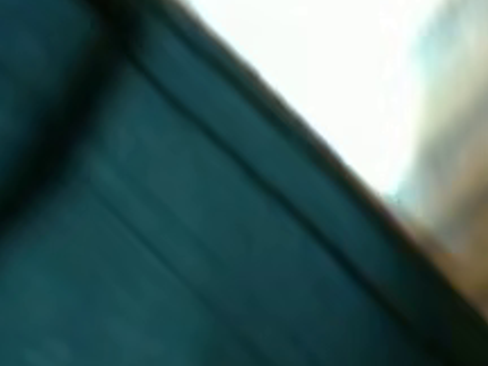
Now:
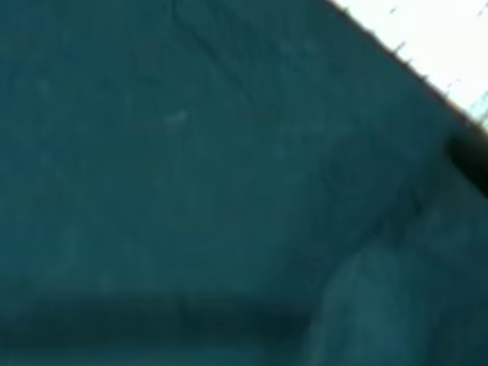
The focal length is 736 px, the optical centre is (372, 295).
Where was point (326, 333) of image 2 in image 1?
out of view
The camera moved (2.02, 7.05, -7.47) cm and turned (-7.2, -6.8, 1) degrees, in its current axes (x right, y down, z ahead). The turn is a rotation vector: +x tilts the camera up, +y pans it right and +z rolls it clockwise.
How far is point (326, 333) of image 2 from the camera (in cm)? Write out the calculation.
In image 1: out of view, so can't triangulate
Estimated depth ≈ 21.9 cm
